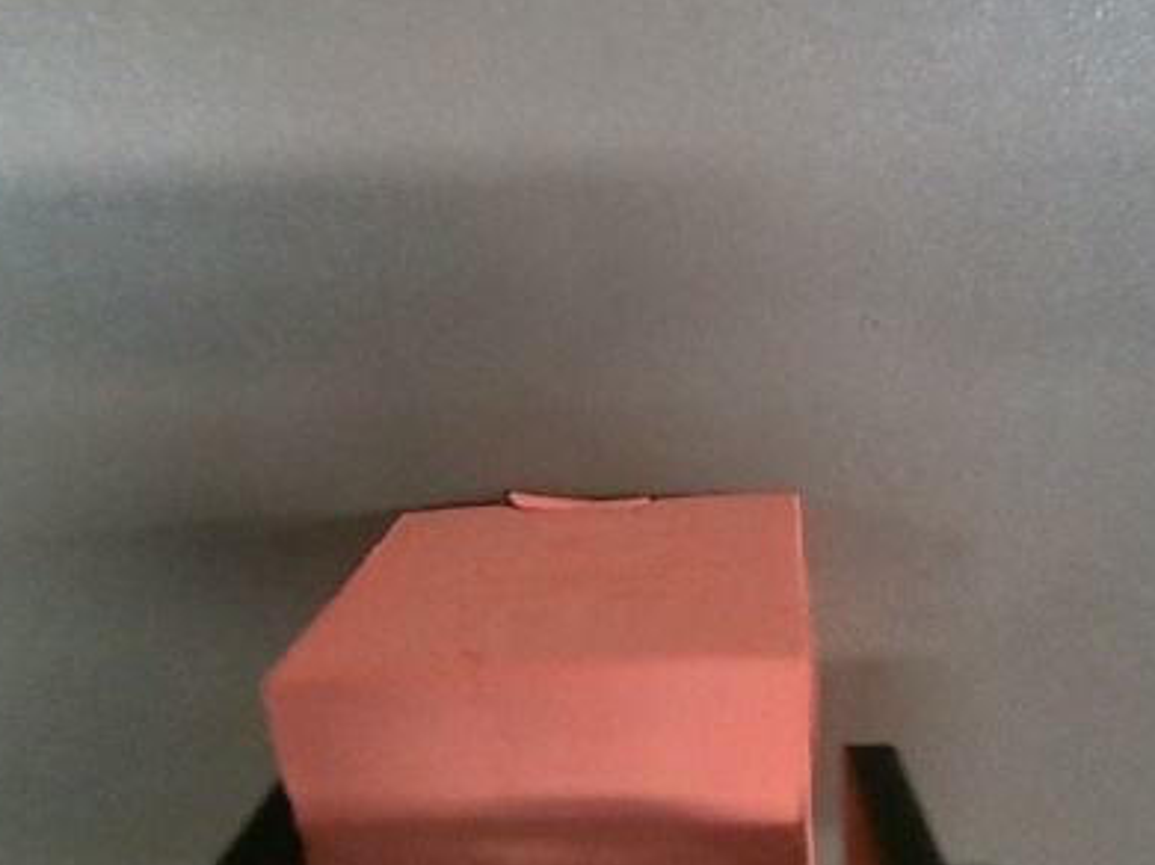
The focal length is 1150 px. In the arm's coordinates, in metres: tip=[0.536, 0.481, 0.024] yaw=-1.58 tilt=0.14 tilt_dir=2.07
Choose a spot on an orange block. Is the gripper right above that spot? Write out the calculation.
Orange block: pixel (564, 756)
Where the gripper would land: (598, 789)
Gap right in the image ≈ 0.003 m
Gap up in the image ≈ 0.026 m
Image right, in the arm's axes = (cos(yaw), sin(yaw)) = (cos(-1.58), sin(-1.58)) = (-0.009, -1.000)
Image up, in the arm's axes = (-sin(yaw), cos(yaw)) = (1.000, -0.009)
Move = gap right × image right + gap up × image up = 0.003 × (-0.009, -1.000) + 0.026 × (1.000, -0.009) = (0.026, -0.003) m
Target = tip + move = (0.536, 0.481) + (0.026, -0.003) = (0.562, 0.478) m
Length of the move = √(0.026² + (-0.003)²) = 0.026 m
Lined up (within 0.02 m)? 0.026 ≥ 0.02, so no
